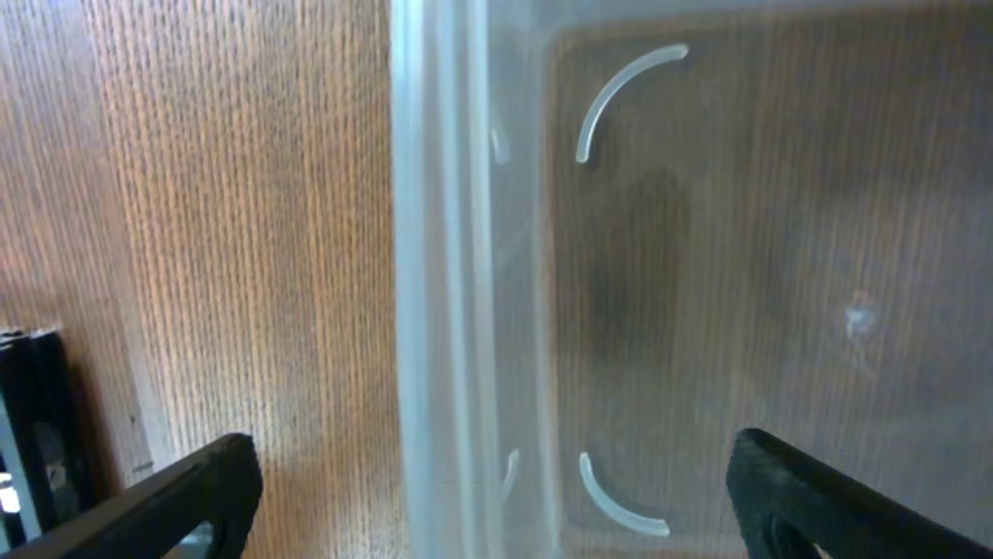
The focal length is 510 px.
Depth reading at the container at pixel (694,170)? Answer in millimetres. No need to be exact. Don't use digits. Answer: one hundred thirty-nine millimetres
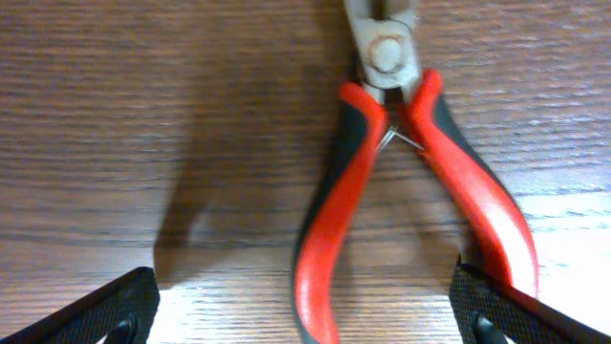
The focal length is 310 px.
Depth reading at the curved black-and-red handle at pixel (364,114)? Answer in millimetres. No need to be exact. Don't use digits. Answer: eighty millimetres
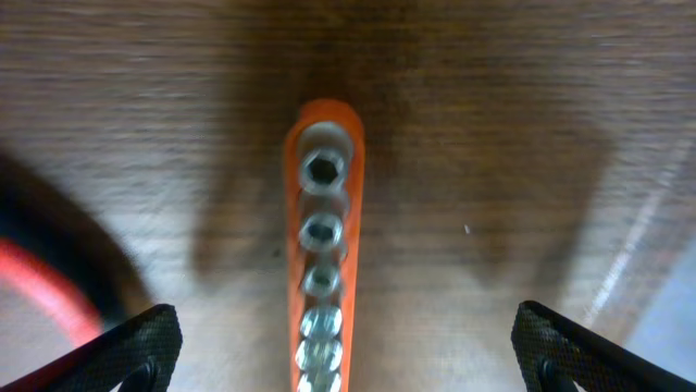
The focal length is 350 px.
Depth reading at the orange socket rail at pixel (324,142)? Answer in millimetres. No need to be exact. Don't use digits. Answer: sixty-five millimetres
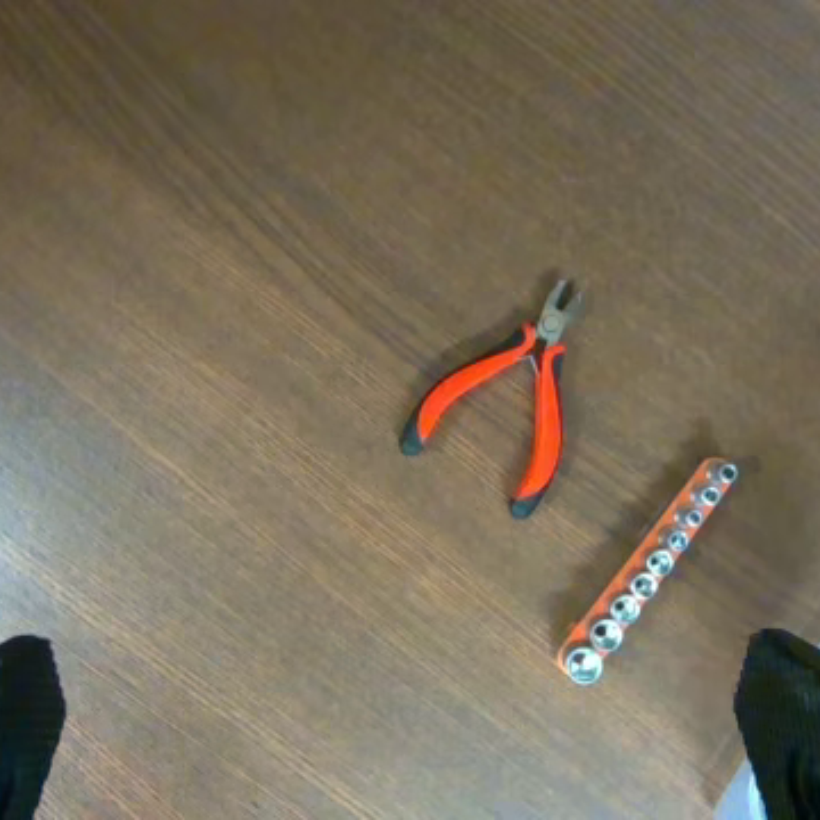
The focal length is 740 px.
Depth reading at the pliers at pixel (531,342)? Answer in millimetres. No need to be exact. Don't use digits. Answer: three hundred forty-five millimetres
